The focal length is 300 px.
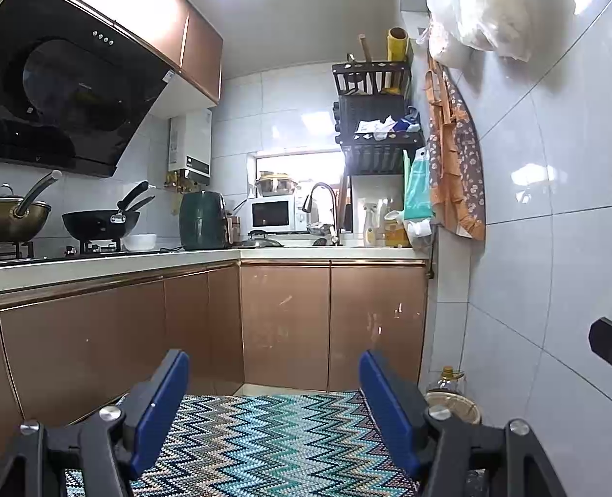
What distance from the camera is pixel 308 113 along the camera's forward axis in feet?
6.611

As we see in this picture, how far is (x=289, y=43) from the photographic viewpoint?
1.711 meters

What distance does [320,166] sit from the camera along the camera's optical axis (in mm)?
2080

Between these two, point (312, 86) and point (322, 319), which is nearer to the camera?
point (322, 319)

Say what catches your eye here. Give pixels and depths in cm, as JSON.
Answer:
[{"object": "white counter", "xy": [84, 267], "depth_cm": 55.4}, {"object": "zigzag rug", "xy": [270, 482], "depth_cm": 35.5}]

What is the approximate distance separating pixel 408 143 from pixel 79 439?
4.727 ft

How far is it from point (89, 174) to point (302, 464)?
138.2 cm

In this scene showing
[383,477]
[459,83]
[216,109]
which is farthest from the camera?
[216,109]

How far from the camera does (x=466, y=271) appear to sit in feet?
3.587

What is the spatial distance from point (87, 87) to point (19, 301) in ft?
2.853

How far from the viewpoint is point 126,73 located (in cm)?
90.4

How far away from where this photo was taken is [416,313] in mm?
1308

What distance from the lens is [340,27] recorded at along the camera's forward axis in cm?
152.6

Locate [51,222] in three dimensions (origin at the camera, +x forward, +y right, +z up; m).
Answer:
(0.905, -1.036, 0.136)

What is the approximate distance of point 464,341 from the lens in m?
1.088

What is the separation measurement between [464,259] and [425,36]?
888 mm

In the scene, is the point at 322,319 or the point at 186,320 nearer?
the point at 186,320

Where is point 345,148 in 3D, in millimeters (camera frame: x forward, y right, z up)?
(1416, 202, 491)
